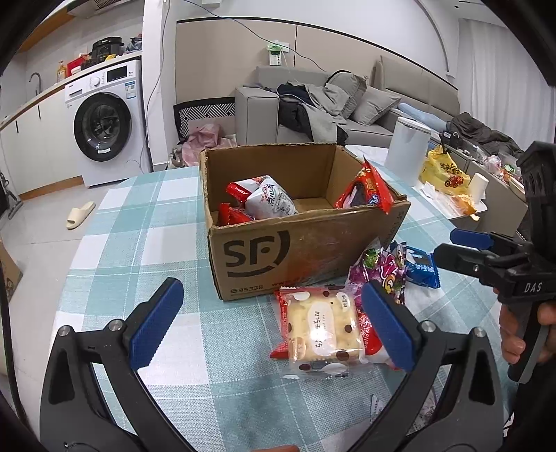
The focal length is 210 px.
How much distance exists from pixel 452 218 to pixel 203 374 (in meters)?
0.940

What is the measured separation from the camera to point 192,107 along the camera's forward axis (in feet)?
6.227

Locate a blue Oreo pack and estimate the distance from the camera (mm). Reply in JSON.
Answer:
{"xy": [422, 267], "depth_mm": 272}

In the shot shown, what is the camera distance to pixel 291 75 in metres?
1.816

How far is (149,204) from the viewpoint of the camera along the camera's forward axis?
0.421 metres

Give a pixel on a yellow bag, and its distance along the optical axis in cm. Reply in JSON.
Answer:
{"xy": [444, 173], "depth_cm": 77.7}

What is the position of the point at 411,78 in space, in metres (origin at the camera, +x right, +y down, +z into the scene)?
(1.892, -1.897, 1.974)

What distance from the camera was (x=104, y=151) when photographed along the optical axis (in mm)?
1327

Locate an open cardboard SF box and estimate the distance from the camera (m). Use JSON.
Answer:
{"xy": [278, 250], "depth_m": 0.219}

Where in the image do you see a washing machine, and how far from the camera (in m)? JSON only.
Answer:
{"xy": [104, 121], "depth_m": 1.273}

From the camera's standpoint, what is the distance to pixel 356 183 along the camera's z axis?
25.2 cm

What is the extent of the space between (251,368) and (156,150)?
1934mm

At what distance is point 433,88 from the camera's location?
210.2 cm

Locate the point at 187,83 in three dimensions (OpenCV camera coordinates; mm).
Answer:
(-873, -1384, 1757)

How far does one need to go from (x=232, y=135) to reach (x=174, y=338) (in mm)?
2269

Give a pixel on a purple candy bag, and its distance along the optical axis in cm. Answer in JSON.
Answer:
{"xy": [389, 274], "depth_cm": 24.0}

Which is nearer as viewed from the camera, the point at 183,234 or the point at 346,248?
the point at 346,248

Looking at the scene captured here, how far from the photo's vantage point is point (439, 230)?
0.407 metres

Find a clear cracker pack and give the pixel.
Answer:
[321, 327]

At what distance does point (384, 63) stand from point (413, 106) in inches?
30.55

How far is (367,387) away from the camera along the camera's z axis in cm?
16.9

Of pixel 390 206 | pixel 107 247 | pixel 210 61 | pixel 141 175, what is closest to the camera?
pixel 390 206

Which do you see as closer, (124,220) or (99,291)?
(99,291)
